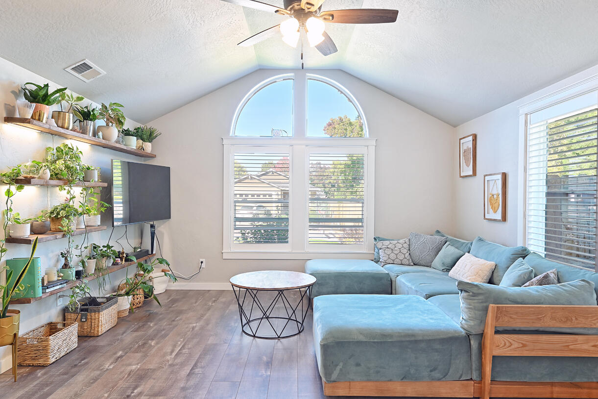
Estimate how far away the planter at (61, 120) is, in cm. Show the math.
Edge pixels: (51, 117), (73, 117)
Physical span ~ 18.3 cm
Span in pixels = 73 - 51 = 22 px
Focal length ~ 380 px
Depth = focal length * physical span / span in pixels = 380 * 18.3 / 22 = 316.1 cm
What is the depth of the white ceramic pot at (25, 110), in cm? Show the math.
Edge pixels: (16, 105), (35, 105)
Physical span ~ 14.4 cm
Span in pixels = 35 - 16 = 19 px
Depth = focal length * physical span / span in pixels = 380 * 14.4 / 19 = 288.0 cm
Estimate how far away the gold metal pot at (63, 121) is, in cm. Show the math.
Edge pixels: (51, 117), (73, 117)
Physical span ~ 18.3 cm
Span in pixels = 73 - 51 = 22 px
Depth = focal length * physical span / span in pixels = 380 * 18.3 / 22 = 316.1 cm
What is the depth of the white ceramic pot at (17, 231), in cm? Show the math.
Edge pixels: (8, 230), (30, 230)
Physical span ~ 15.9 cm
Span in pixels = 30 - 8 = 22 px
Depth = focal length * physical span / span in pixels = 380 * 15.9 / 22 = 274.6 cm
